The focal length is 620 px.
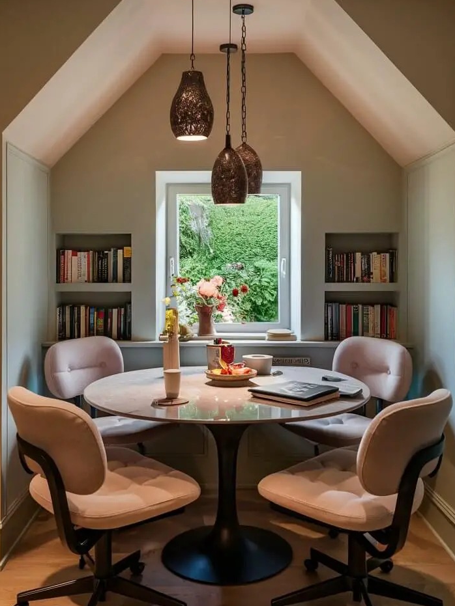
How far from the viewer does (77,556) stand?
285 centimetres

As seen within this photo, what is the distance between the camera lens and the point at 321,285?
3680 millimetres

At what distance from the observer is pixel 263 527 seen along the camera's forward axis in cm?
312

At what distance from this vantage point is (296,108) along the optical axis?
364 centimetres

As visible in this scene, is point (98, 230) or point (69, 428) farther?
point (98, 230)

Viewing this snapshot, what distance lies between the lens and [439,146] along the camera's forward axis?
9.94ft

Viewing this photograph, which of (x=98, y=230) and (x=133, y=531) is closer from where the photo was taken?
(x=133, y=531)

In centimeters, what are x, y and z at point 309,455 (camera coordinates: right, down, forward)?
(47, 88, 362)

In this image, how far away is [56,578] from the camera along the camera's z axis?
2650 millimetres

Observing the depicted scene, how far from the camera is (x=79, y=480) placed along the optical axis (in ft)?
6.59

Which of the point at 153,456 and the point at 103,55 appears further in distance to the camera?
the point at 153,456

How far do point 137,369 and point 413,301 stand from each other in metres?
1.62

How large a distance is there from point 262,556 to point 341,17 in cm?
247

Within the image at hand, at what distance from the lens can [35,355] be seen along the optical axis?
3.37m

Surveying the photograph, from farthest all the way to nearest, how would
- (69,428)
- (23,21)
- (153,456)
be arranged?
(153,456)
(23,21)
(69,428)

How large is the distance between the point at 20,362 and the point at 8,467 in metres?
0.51

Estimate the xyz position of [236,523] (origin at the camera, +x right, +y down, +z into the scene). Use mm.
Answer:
(41, 966, 2747)

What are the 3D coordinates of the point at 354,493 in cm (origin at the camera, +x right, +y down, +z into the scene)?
(45, 67, 221)

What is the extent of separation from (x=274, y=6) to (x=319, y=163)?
92 cm

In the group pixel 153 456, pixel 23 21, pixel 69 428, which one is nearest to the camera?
pixel 69 428

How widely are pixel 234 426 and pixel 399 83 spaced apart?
1765 millimetres

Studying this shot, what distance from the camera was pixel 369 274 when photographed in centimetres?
374

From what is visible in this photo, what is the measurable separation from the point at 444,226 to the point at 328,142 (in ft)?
3.17
